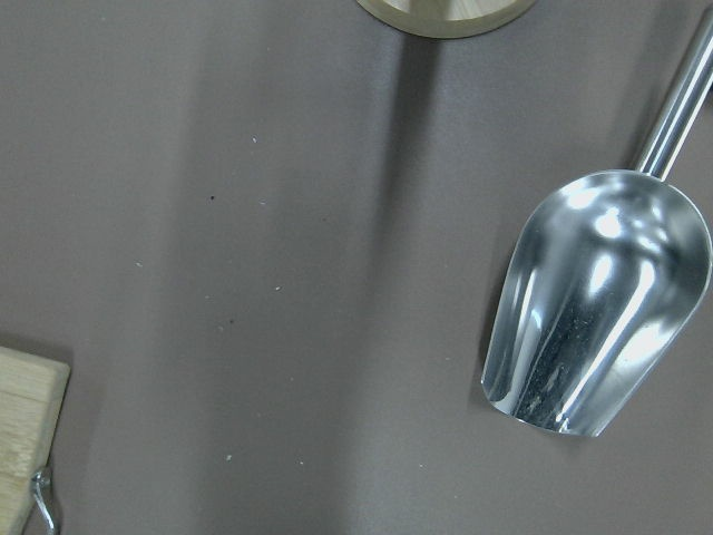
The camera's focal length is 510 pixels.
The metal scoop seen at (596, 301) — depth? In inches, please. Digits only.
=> 11.1
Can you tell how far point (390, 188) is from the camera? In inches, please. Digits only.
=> 12.4
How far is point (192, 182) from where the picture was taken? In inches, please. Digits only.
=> 12.6
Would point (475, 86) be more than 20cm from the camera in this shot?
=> yes
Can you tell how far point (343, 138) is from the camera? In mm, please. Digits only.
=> 318
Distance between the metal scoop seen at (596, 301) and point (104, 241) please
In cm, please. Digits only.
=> 29.2
